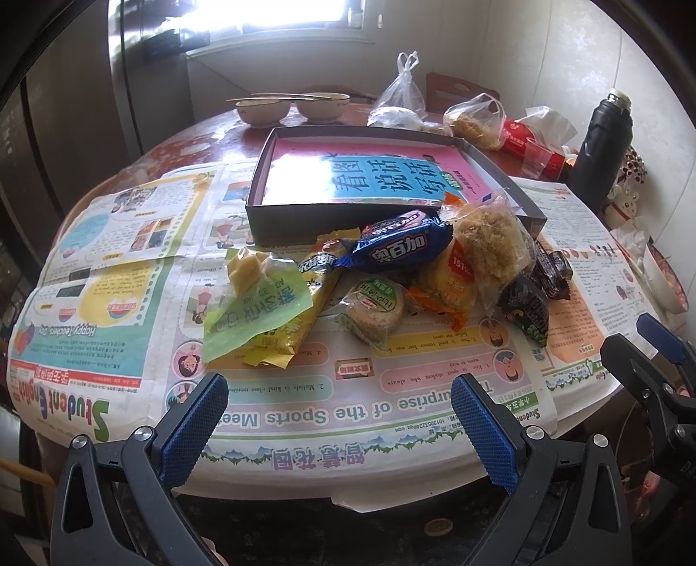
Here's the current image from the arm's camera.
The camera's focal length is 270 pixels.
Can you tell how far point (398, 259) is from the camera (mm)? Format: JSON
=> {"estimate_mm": 162}
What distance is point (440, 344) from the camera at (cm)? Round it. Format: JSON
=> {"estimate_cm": 17}
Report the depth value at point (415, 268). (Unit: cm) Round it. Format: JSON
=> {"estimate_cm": 17}
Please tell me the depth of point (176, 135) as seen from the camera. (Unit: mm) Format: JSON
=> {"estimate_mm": 468}
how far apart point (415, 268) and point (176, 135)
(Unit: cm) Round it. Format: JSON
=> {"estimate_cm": 66}
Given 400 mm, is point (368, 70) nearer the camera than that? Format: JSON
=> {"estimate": false}
